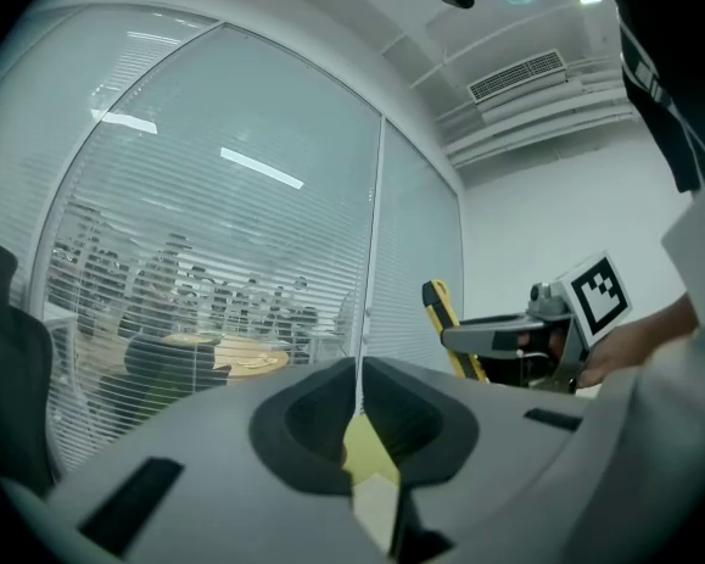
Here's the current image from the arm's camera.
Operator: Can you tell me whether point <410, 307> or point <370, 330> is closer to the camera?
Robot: point <370, 330>
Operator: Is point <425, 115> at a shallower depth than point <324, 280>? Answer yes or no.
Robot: No
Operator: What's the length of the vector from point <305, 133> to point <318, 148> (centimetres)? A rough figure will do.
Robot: 8
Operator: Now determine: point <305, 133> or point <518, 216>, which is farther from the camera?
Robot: point <518, 216>
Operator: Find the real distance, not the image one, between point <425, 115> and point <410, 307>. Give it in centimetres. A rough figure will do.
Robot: 186
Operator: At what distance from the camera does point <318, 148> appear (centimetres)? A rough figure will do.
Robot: 61
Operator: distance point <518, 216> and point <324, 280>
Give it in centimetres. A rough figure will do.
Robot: 177
